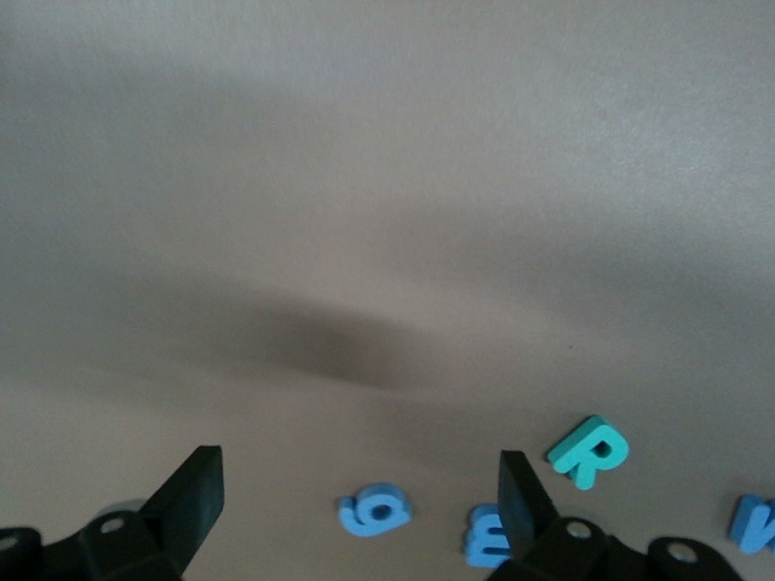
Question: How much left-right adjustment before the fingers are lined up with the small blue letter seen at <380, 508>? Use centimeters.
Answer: right by 0.5

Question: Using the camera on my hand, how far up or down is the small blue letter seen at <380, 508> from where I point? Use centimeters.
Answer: down by 5.5

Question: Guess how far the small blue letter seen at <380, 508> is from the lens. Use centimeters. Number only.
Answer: 24.2

